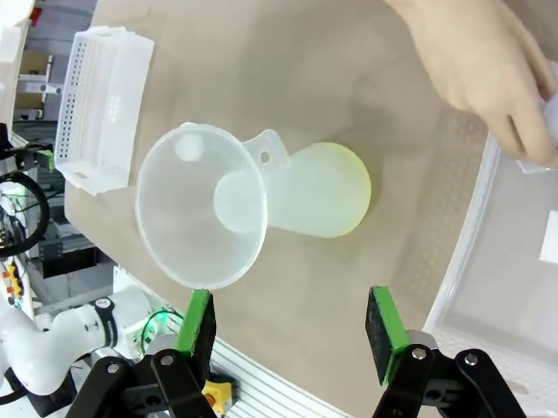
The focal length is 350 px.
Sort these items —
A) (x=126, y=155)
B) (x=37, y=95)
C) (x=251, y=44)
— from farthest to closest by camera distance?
1. (x=37, y=95)
2. (x=126, y=155)
3. (x=251, y=44)

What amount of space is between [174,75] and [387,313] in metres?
0.50

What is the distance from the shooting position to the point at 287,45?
0.40 metres

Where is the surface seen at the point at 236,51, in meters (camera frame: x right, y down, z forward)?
(-0.057, -0.214, 0.437)

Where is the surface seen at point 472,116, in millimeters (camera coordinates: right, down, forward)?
(191, -91, 299)

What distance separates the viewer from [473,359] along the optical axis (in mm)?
87

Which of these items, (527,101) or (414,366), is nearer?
(414,366)

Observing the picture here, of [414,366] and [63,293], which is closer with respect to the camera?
[414,366]

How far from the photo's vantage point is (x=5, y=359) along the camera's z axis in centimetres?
51.7

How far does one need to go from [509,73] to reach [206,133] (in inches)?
7.77

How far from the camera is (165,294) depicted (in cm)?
57.2

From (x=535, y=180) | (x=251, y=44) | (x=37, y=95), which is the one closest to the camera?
(x=535, y=180)

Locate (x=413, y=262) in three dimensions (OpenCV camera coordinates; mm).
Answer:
(143, 57, 347)

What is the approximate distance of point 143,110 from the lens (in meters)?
0.55

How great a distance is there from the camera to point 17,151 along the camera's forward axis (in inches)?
15.04

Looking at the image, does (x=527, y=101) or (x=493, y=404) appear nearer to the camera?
(x=493, y=404)

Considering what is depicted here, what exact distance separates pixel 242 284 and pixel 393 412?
1.357 ft

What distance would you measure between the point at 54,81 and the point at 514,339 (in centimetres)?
355.4

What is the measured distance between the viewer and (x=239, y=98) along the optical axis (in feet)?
1.45

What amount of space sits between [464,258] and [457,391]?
0.27 meters

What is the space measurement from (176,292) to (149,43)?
1.395ft

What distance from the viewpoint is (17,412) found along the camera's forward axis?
1700mm

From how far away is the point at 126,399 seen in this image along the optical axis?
0.282 ft
